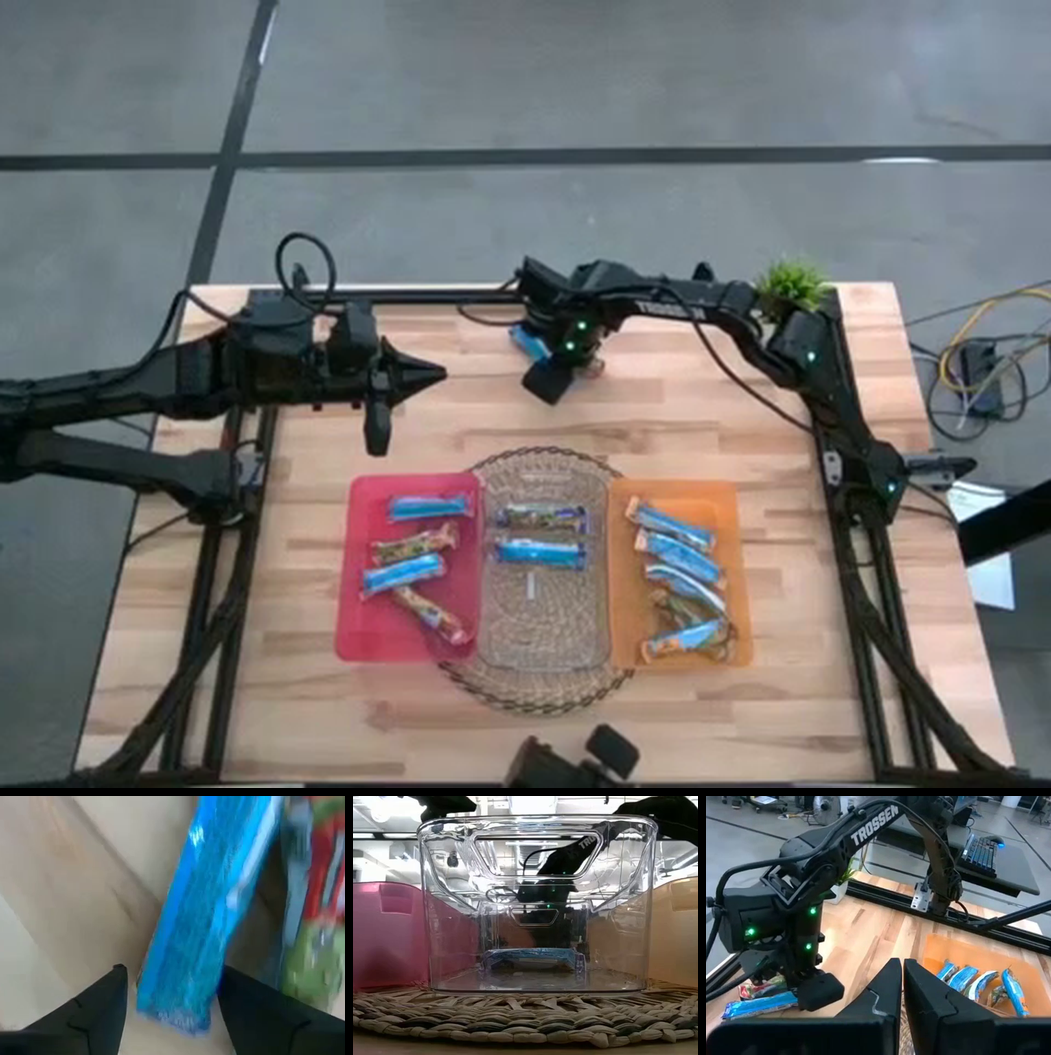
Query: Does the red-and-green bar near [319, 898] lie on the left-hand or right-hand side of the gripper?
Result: right
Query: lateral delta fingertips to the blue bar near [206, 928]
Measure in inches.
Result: right: 0.3
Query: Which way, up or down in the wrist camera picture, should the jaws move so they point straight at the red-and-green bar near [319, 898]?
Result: up
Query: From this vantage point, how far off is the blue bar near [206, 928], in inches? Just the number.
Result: 3.3
